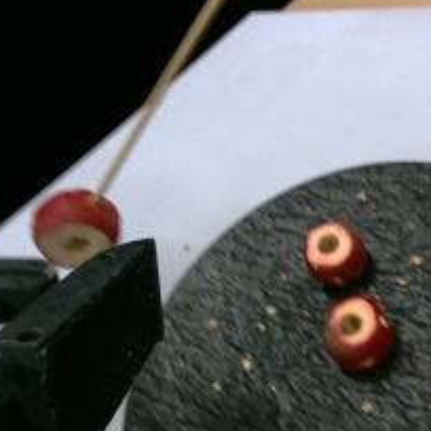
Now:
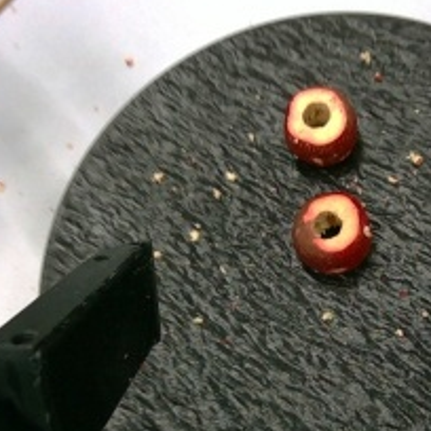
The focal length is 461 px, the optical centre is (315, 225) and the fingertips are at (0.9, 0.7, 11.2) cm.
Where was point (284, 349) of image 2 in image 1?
out of view
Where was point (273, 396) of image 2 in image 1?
out of view
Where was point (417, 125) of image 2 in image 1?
[413, 236]
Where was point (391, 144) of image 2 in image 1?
[396, 255]
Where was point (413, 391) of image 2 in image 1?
out of view
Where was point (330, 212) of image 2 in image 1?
[351, 314]
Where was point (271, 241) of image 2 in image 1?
[311, 355]
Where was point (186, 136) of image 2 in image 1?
[233, 288]
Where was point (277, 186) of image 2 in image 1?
[310, 310]
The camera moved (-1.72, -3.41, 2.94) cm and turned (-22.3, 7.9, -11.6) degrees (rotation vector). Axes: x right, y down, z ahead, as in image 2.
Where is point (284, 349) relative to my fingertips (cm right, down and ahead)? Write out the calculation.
Match in image 1: out of view, so can't triangulate
Depth ~ 16.4 cm
Right of the camera = (x - centre x) * depth / focal length = (284 - 315) * 16.4 / 461 = -1.1 cm
Down from the camera = (y - centre y) * depth / focal length = (349 - 225) * 16.4 / 461 = 4.4 cm
Offset = (right, down, depth) - fingertips = (-1.1, 4.4, 16.4) - (0.9, 0.7, 11.2) = (-2.0, 3.7, 5.2) cm
Between the fingers? no
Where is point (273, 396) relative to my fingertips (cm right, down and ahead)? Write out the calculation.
Match in image 1: out of view, so can't triangulate
Depth ~ 15.7 cm
Right of the camera = (x - centre x) * depth / focal length = (273 - 315) * 15.7 / 461 = -1.4 cm
Down from the camera = (y - centre y) * depth / focal length = (396 - 225) * 15.7 / 461 = 5.8 cm
Offset = (right, down, depth) - fingertips = (-1.4, 5.8, 15.7) - (0.9, 0.7, 11.2) = (-2.3, 5.1, 4.5) cm
Between the fingers? no
